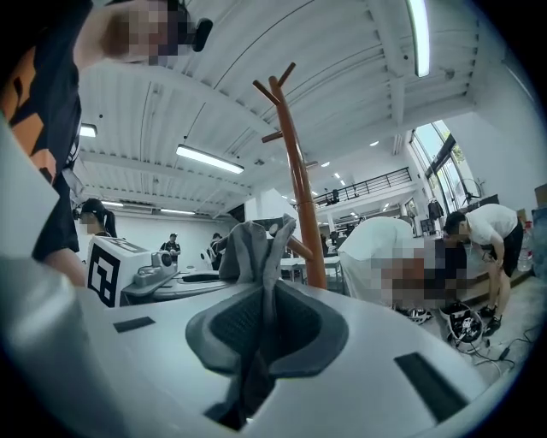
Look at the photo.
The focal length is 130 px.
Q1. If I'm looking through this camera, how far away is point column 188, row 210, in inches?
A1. 163.2

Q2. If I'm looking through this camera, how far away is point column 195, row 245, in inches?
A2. 170.7

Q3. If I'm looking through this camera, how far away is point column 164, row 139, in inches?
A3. 61.2

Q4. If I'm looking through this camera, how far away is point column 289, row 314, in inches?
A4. 3.2

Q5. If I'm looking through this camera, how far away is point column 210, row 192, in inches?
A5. 145.1

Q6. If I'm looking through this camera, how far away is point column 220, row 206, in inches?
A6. 173.6

